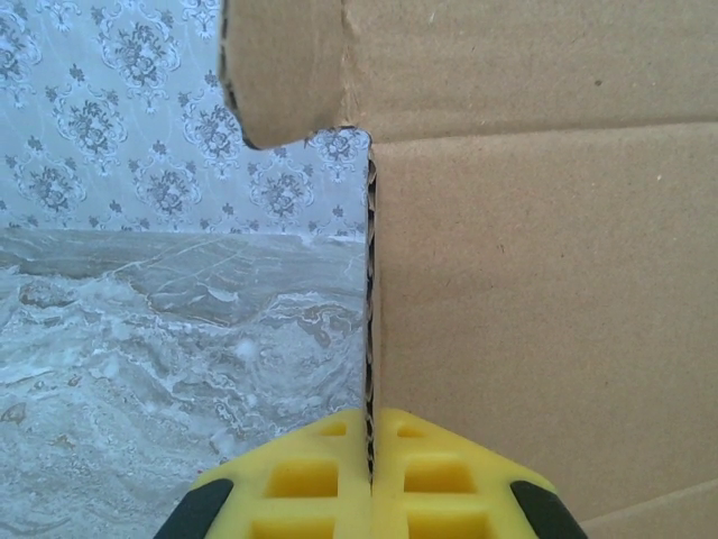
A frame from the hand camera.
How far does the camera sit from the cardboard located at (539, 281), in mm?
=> 111
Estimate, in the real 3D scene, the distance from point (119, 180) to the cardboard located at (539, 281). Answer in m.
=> 0.449
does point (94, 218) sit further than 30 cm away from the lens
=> yes
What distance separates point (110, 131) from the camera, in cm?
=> 41.2
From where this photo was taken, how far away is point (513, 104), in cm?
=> 9.0
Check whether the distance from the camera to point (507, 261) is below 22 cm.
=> yes
